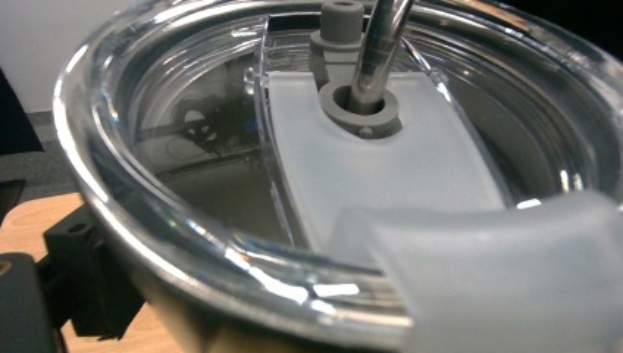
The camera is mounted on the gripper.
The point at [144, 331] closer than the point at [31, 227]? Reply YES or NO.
YES.
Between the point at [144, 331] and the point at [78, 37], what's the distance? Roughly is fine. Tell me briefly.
The distance from the point at [144, 331] to the point at [78, 37] is 148 centimetres.
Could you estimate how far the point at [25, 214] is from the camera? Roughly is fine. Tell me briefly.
From where the picture was taken, the point at [25, 214] is about 38 centimetres away.
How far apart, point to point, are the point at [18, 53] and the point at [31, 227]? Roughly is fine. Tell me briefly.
The 3D distance between the point at [18, 53] and the point at [31, 227] comes to 138 centimetres.
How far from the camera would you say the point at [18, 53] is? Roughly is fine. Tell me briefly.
The estimated depth of the point at [18, 53] from the camera is 129 centimetres.
